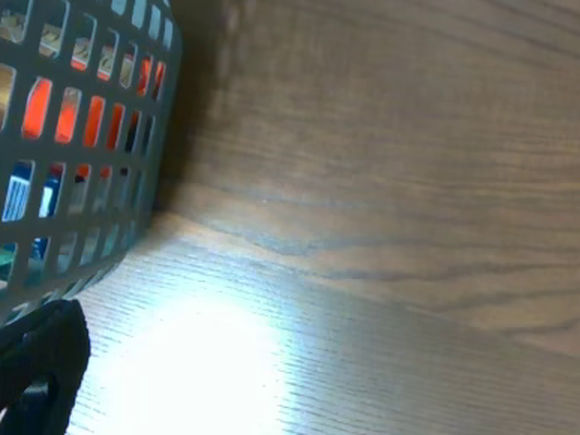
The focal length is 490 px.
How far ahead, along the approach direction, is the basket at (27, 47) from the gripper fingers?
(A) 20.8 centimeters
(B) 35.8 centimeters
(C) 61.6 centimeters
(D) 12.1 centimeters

D

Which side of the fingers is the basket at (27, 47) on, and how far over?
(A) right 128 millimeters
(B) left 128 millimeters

B

